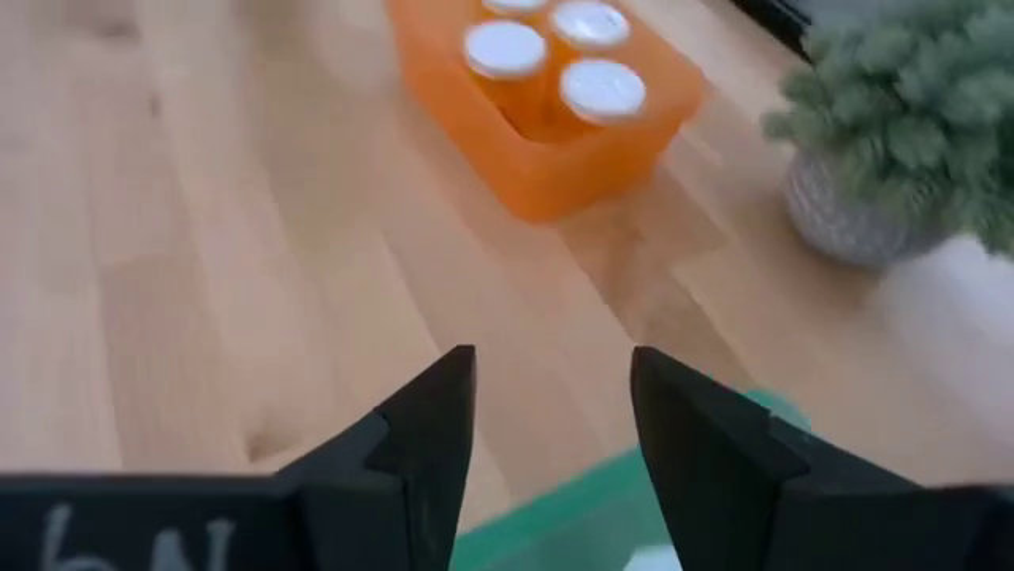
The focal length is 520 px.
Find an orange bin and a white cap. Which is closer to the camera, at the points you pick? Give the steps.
Orange bin: at (547, 175), depth ~ 26.2 cm
White cap: at (504, 46), depth ~ 29.4 cm
Compare the depths: 26.2 < 29.4
Closer: orange bin
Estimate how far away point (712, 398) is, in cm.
7.9
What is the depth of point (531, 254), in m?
0.30
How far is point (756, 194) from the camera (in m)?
0.34
